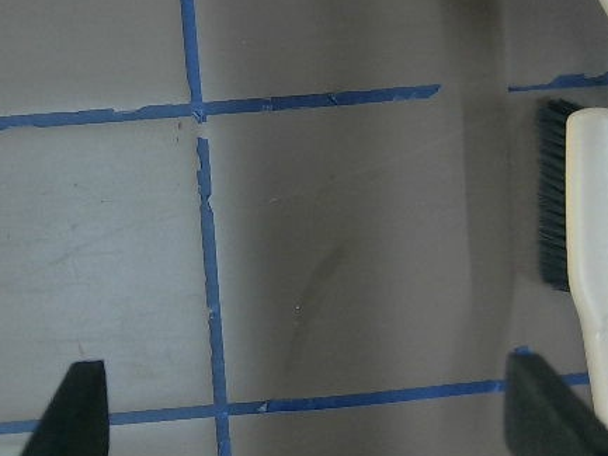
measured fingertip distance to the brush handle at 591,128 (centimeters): 37
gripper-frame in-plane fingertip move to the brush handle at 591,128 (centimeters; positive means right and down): 22, -3
